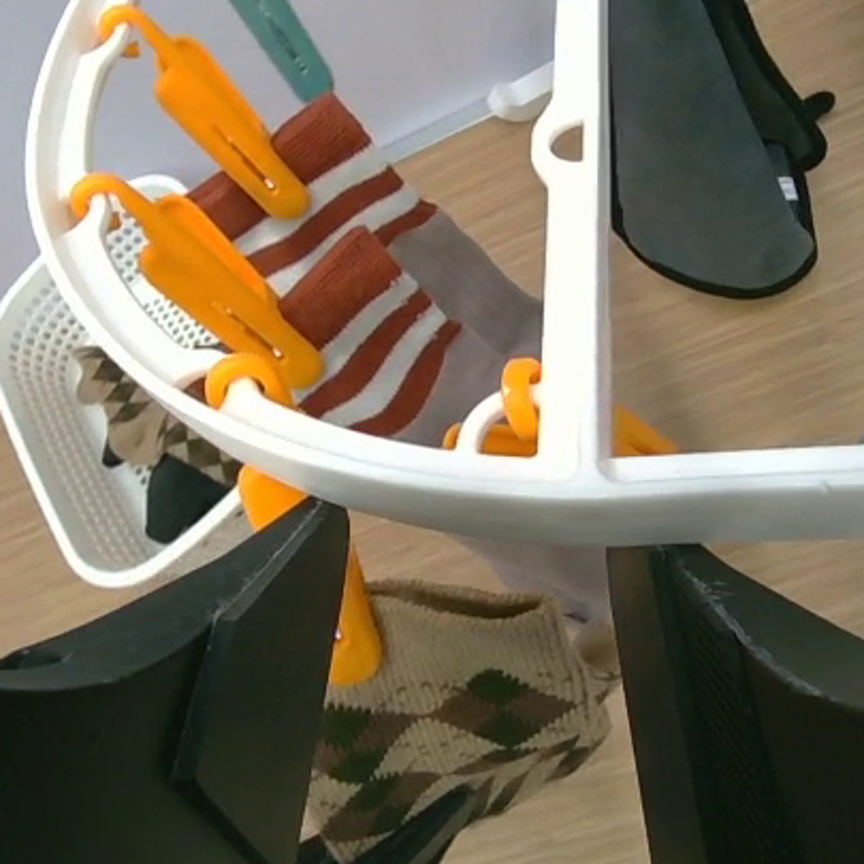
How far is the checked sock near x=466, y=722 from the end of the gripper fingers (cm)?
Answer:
6.6
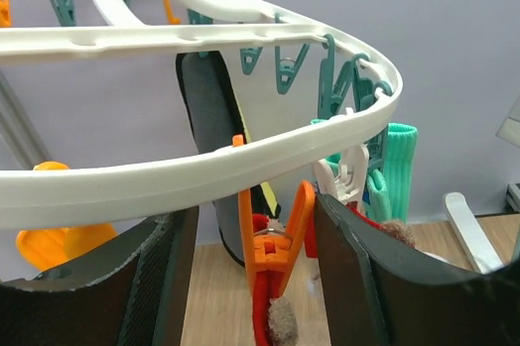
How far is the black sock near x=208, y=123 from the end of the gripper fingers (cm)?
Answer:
32.2
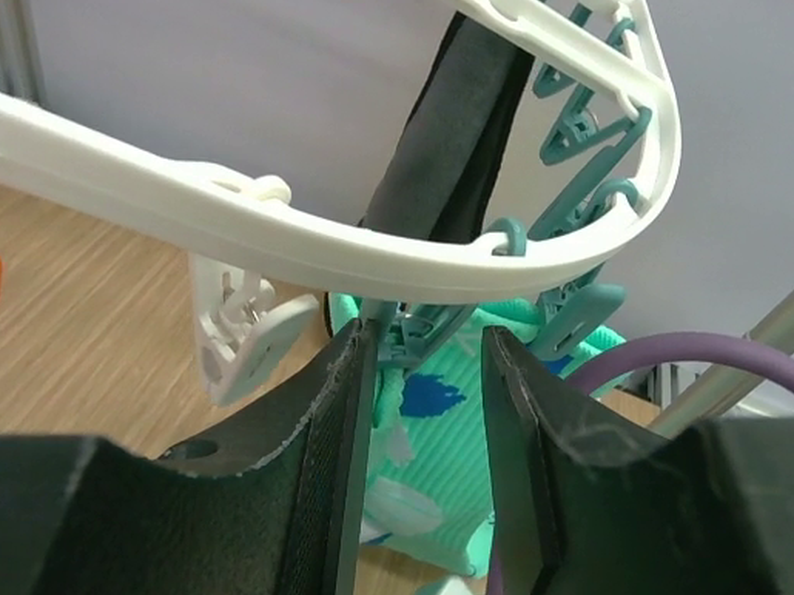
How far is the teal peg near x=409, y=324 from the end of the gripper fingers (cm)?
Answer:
1.6
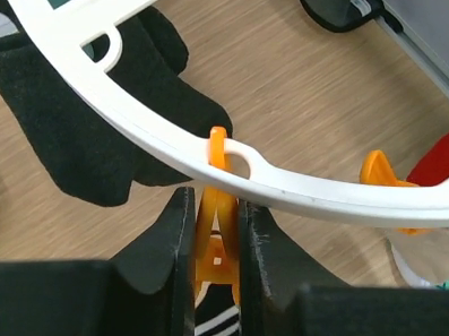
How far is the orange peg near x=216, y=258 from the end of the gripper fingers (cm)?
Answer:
2.2
